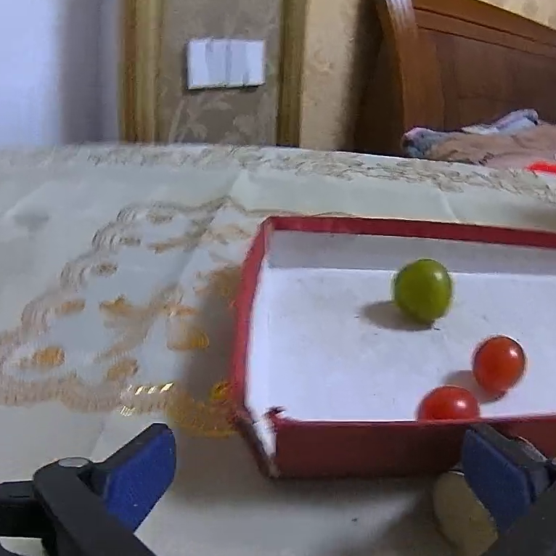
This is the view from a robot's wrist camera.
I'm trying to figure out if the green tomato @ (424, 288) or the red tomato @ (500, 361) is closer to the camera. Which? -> Pretty sure it's the red tomato.
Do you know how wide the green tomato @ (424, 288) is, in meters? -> roughly 0.034 m
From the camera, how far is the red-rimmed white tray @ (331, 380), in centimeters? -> It's 24.8 cm away.
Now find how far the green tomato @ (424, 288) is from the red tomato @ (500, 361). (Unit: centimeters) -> Around 6.7 cm, point to point.
